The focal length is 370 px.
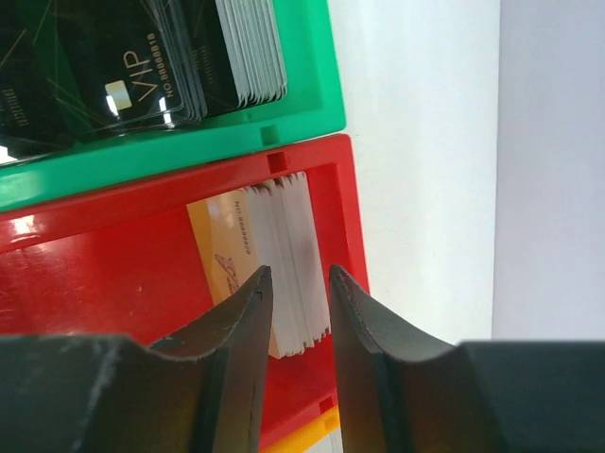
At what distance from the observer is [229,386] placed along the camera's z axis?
6.5 cm

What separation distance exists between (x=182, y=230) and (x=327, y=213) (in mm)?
84

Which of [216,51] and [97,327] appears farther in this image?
[97,327]

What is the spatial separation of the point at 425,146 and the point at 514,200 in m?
0.11

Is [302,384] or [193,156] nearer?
[193,156]

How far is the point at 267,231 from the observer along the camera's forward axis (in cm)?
16.4

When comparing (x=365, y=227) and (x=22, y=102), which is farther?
(x=365, y=227)

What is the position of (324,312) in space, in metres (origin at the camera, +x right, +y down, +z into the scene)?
(0.011, 0.042, 0.190)

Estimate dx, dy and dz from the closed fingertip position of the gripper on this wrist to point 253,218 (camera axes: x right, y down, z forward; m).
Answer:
(-0.020, -0.023, 0.011)

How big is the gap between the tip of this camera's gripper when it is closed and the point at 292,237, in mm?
26

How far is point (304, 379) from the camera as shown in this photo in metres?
0.18

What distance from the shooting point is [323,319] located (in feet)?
0.62

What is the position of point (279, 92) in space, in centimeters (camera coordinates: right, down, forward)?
(-1.0, -5.9, 15.8)

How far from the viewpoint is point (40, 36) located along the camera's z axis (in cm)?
15.0

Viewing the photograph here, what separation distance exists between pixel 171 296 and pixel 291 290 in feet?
0.24

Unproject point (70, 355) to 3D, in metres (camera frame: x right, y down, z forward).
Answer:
(-0.021, 0.011, 0.033)

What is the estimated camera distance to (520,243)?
1.070ft

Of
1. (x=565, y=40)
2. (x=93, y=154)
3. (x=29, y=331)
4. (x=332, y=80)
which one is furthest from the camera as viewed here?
(x=565, y=40)

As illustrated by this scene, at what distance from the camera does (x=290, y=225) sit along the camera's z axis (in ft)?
0.56

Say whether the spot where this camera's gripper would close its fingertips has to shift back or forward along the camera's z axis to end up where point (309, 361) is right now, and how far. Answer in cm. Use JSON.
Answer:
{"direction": "forward", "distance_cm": 3.9}

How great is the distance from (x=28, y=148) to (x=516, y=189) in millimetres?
344

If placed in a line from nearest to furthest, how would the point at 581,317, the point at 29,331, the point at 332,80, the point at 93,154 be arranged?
the point at 93,154 → the point at 332,80 → the point at 29,331 → the point at 581,317

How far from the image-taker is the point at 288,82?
15.7cm

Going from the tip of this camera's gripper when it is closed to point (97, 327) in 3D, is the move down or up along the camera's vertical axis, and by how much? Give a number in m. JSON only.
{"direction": "down", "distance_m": 0.032}

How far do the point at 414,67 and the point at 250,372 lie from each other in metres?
0.25

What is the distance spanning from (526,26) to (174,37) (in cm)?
27.6

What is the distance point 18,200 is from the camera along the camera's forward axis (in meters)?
0.10
